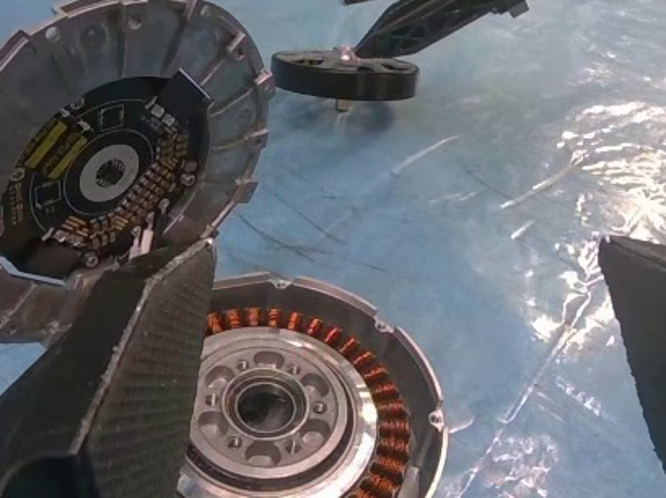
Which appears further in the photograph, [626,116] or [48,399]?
[626,116]

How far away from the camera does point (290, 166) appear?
1.043 ft

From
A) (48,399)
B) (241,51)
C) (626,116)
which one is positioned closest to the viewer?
(48,399)

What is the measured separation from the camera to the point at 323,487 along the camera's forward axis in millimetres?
159

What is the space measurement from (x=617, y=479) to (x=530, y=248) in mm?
114

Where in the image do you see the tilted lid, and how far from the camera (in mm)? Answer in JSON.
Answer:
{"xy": [85, 183], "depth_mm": 149}

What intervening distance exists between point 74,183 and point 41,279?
0.025 meters

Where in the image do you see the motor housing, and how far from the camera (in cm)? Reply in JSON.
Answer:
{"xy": [305, 441], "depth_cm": 16.9}

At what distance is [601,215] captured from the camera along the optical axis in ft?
1.074

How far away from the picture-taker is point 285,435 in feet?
0.545

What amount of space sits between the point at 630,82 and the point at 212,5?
0.432 meters

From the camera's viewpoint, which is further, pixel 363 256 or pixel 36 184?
pixel 363 256

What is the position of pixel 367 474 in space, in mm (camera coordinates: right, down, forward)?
(9, 57, 166)

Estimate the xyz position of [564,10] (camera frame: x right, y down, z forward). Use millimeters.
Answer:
(221, -228, 595)

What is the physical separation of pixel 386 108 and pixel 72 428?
34.0cm

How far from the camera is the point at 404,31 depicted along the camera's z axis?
0.351m

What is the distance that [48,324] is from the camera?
0.160 meters

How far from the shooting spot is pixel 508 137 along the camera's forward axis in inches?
14.87

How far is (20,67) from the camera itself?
0.112 m
